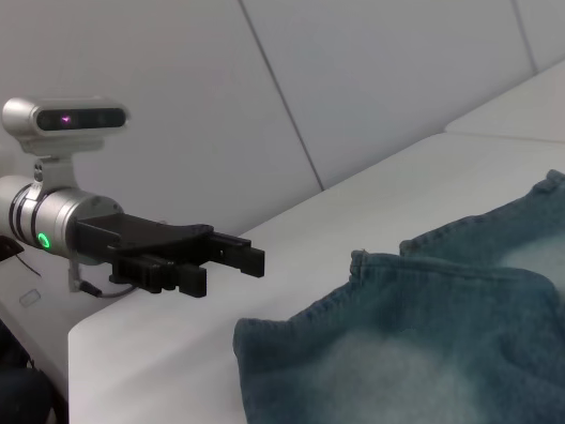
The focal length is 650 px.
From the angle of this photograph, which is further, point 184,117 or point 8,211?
point 184,117

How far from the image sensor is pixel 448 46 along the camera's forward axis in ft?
3.163

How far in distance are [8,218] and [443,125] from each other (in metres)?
0.673

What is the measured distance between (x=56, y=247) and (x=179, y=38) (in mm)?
433

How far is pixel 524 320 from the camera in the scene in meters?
0.425

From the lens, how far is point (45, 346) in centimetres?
157.7

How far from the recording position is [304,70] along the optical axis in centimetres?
90.6

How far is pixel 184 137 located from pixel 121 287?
22.0cm

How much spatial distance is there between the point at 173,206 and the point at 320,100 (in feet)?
0.837

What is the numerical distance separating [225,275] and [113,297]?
194 millimetres

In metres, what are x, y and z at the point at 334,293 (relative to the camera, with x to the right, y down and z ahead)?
(0.048, 0.076, 0.600)

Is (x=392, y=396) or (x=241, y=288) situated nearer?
(x=392, y=396)

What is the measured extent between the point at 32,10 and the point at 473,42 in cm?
61.6

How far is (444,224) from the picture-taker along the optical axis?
0.647m

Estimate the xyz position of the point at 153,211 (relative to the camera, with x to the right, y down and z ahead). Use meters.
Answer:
(-0.175, -0.001, 0.885)

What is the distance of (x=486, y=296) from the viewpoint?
1.553 feet

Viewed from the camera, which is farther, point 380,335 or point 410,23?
point 410,23

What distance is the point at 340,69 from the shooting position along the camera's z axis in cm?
92.1

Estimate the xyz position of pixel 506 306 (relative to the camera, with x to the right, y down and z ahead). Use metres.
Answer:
(0.155, 0.066, 0.447)

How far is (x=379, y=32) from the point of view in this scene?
927 mm

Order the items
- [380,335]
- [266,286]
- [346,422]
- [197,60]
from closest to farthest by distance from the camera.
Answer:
[346,422], [380,335], [266,286], [197,60]

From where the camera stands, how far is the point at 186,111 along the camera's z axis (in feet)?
2.851

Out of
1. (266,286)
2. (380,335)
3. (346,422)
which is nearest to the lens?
(346,422)
